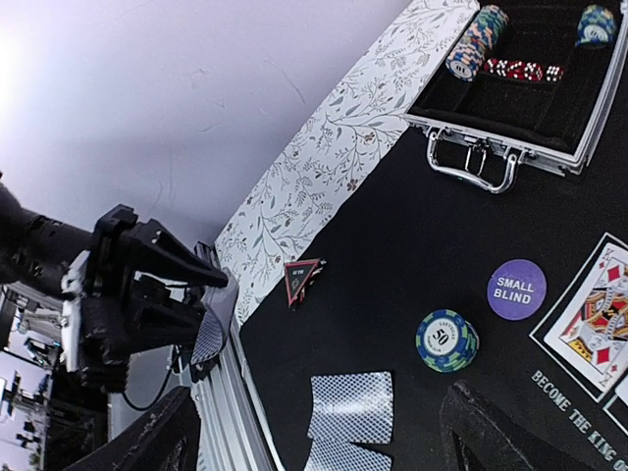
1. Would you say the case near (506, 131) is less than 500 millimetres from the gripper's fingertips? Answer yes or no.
yes
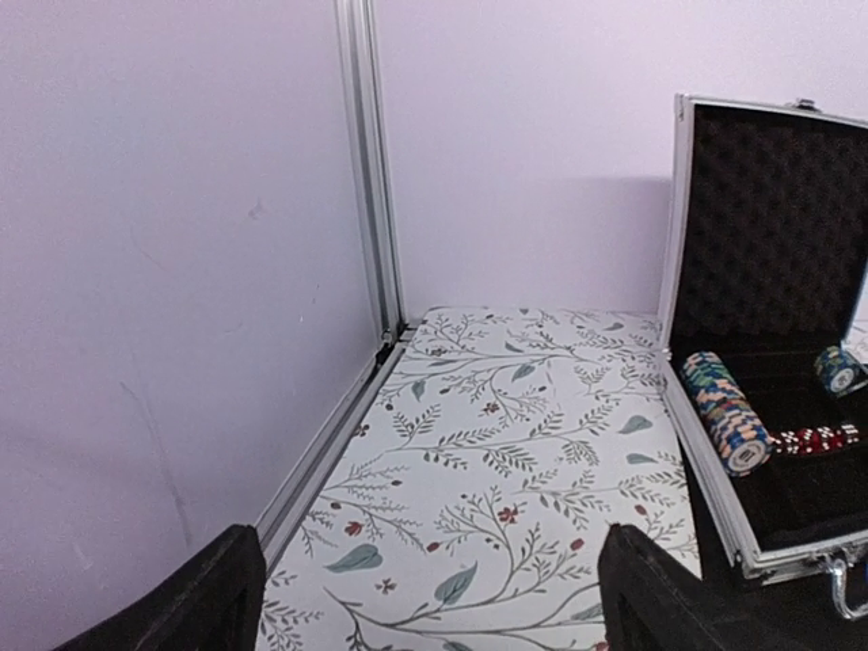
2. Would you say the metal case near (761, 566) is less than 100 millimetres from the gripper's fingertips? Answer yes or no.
no
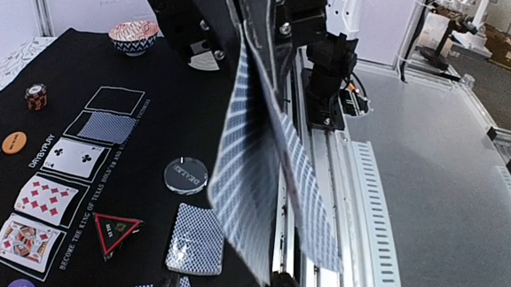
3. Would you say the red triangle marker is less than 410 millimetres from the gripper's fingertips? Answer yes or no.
yes
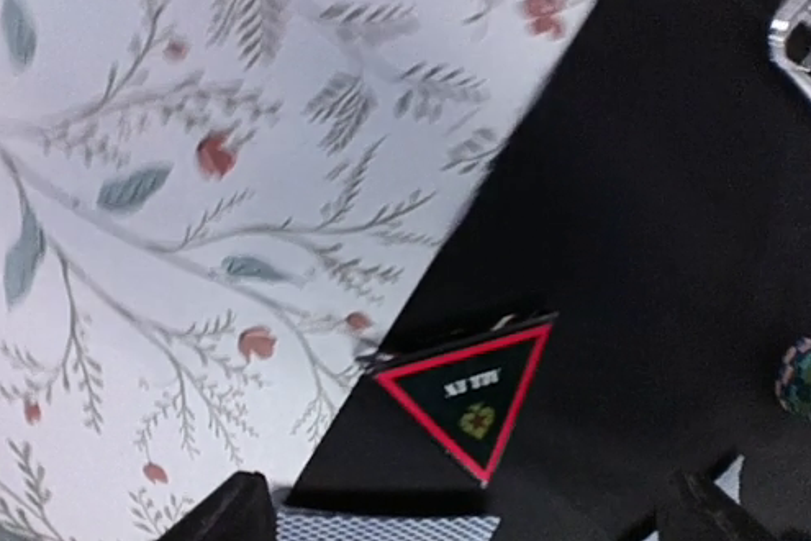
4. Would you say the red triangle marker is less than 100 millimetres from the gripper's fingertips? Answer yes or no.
yes
